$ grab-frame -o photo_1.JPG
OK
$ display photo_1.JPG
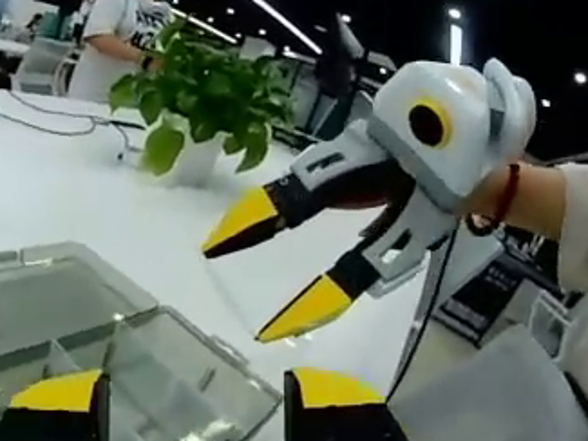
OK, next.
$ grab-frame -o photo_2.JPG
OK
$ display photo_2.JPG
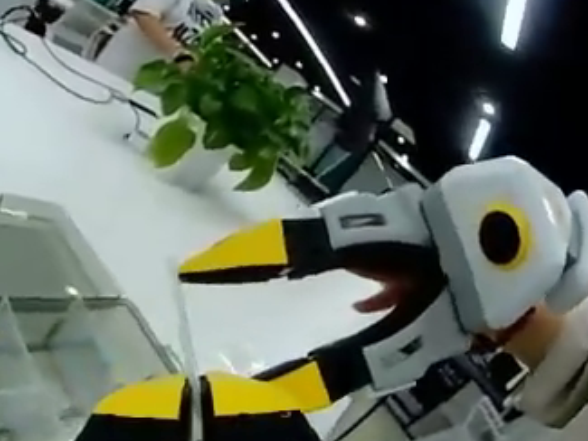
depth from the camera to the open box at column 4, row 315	150 mm
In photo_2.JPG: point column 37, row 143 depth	396 mm
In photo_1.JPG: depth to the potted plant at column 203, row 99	652 mm
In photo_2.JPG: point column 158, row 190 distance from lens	604 mm
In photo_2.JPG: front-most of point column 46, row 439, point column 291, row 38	Point column 46, row 439
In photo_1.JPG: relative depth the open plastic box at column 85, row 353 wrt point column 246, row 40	-5108 mm
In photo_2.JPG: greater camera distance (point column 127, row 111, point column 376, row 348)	Point column 127, row 111
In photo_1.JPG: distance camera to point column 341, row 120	2263 mm
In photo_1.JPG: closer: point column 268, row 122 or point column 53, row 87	Point column 268, row 122
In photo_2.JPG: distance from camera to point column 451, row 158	5484 mm
